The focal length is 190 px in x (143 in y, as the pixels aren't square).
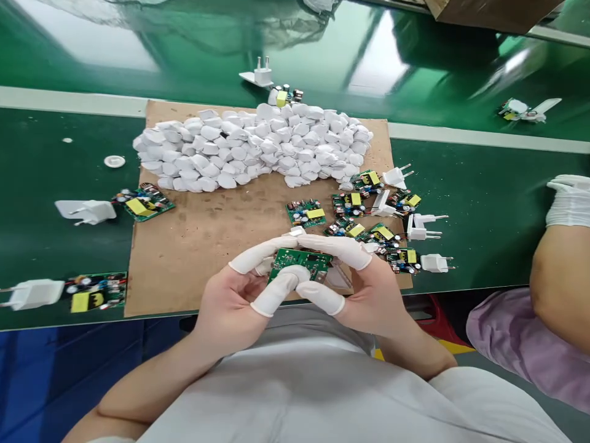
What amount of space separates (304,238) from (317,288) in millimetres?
53

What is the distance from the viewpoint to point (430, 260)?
28.4 cm

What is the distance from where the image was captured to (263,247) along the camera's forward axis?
6.51 inches

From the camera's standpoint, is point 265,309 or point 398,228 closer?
point 265,309

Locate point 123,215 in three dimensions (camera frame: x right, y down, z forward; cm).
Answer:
(-21.8, -1.0, 25.4)

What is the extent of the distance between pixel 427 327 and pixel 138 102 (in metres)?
1.107

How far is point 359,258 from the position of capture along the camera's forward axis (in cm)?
15.0

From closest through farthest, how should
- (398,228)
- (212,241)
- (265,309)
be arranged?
(265,309), (212,241), (398,228)

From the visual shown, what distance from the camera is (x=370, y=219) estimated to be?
0.296 m

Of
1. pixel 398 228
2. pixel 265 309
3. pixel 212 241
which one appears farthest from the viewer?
pixel 398 228

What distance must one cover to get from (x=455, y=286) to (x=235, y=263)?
0.362 metres

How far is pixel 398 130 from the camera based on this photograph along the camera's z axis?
33.3cm

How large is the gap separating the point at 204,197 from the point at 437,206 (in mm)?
377

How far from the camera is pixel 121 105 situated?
27.7cm

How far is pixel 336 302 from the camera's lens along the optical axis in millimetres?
148

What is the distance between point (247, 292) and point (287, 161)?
0.209m

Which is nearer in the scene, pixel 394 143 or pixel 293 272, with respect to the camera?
pixel 293 272

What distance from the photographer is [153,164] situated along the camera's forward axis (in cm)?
23.9

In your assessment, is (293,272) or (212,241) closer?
(293,272)

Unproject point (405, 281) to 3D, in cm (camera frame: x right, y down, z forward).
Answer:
(16.8, 12.2, 28.7)

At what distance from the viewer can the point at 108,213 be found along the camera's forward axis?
0.806 ft

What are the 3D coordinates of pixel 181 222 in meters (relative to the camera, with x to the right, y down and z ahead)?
(-0.149, 0.002, 0.260)

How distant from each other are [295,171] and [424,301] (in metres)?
1.568
